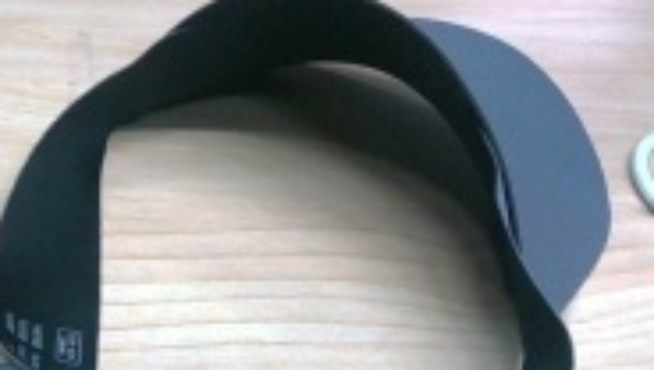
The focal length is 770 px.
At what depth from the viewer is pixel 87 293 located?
204 mm

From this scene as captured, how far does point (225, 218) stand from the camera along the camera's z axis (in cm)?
24.9

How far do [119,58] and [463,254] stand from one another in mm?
178

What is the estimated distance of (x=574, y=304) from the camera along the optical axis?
0.800ft

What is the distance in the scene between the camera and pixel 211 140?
0.943 ft

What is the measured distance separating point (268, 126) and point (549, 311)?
0.148m

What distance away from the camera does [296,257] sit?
0.238 meters

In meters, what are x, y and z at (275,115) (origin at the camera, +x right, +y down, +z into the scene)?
(-0.022, -0.028, 0.314)

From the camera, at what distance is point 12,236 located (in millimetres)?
201

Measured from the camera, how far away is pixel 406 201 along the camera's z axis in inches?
10.85

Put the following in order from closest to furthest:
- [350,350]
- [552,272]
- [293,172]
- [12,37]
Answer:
[350,350] → [552,272] → [293,172] → [12,37]

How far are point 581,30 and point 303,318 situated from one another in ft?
1.059

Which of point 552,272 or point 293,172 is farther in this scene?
point 293,172

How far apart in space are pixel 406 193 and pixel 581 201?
5.9 cm

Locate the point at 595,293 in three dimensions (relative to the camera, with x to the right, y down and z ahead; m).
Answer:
(0.079, 0.032, 0.250)

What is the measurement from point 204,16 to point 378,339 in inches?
4.54

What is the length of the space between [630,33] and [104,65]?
318 mm

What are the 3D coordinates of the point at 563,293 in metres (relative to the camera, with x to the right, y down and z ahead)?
(0.067, 0.031, 0.240)

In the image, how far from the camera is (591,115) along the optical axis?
366 millimetres

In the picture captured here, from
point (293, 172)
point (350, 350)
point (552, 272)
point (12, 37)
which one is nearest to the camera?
point (350, 350)

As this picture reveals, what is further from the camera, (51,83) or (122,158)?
(51,83)

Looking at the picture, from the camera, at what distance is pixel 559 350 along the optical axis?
0.181m

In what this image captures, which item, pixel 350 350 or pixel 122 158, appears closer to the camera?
pixel 350 350
